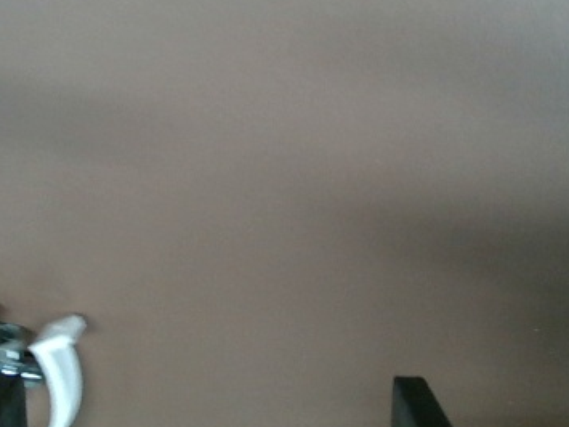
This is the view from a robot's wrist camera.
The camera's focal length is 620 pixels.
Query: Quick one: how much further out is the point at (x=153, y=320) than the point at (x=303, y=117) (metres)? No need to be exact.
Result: ~0.05 m
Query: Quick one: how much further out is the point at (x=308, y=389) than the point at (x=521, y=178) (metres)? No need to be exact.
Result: ~0.06 m
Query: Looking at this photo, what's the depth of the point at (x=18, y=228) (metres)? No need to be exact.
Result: ~0.38 m
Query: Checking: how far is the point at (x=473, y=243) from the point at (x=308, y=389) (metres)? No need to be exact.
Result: ~0.15 m
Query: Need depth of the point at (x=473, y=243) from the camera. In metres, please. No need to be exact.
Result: ~0.38 m
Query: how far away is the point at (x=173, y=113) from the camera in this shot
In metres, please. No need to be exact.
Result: ~0.35 m
